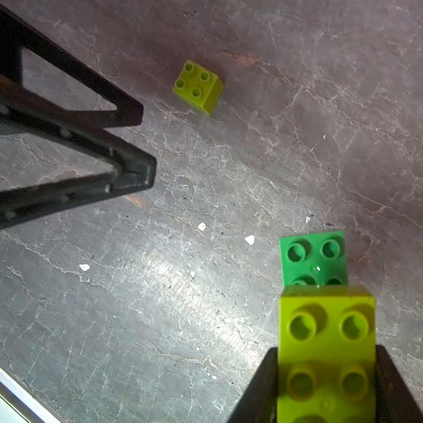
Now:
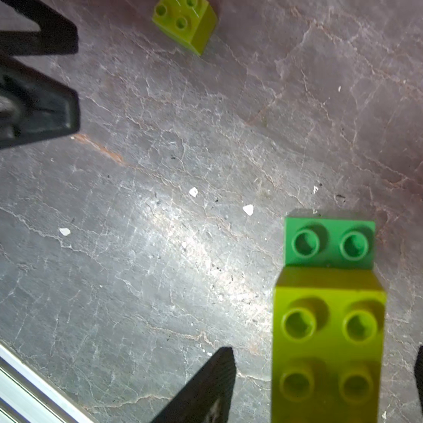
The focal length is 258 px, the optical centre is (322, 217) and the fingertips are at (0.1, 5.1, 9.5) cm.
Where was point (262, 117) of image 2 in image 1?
[261, 162]
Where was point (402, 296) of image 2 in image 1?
[388, 311]
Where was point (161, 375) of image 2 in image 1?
[168, 402]
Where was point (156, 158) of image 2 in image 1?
[170, 199]
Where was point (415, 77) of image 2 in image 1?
[385, 125]
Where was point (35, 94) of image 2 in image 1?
[130, 161]
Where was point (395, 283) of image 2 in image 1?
[382, 300]
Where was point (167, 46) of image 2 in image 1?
[182, 109]
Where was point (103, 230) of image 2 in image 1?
[119, 264]
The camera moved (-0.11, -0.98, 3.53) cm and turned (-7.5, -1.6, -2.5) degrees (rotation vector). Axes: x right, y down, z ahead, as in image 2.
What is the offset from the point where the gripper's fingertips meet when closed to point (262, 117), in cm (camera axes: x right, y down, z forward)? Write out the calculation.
Same point in image 1: (261, 162)
Lens distortion: small
With the camera's turn undone = (261, 162) rotated by (7.5, 1.6, 2.5) degrees = (270, 123)
Disparity in x = 270 − 262 = 8 px, too small to triangulate
Estimated depth ≈ 21.6 cm
Right of the camera ≈ -5.0 cm
Down from the camera ≈ -7.8 cm
From the fingertips = (right, down, depth) − fingertips = (-5.0, -7.8, 21.6) − (0.1, 5.1, 9.5) = (-5.1, -12.9, 12.1) cm
Between the fingers? no
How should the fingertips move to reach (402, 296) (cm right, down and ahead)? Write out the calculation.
Same point in image 1: (388, 311)
Lens distortion: small, but non-square pixels can throw off triangulation
Estimated depth ≈ 23.2 cm
Right of the camera ≈ 7.2 cm
Down from the camera ≈ 6.6 cm
From the fingertips = (right, down, depth) − fingertips = (7.2, 6.6, 23.2) − (0.1, 5.1, 9.5) = (7.1, 1.5, 13.7) cm
Between the fingers? no
